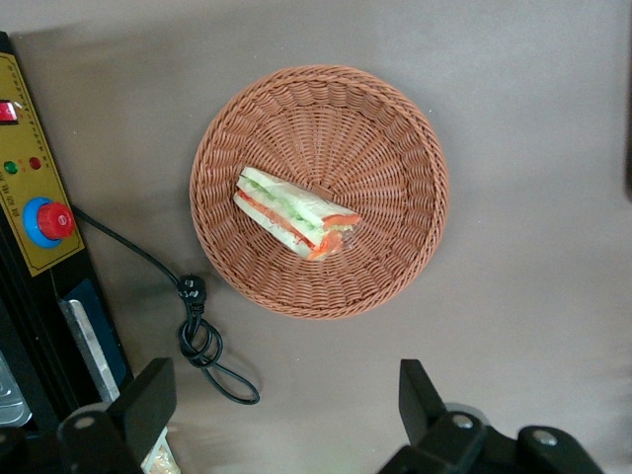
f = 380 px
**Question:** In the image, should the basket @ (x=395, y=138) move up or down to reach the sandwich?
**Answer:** Down

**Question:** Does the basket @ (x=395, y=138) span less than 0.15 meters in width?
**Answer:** No

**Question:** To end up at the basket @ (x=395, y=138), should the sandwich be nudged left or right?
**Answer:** Right

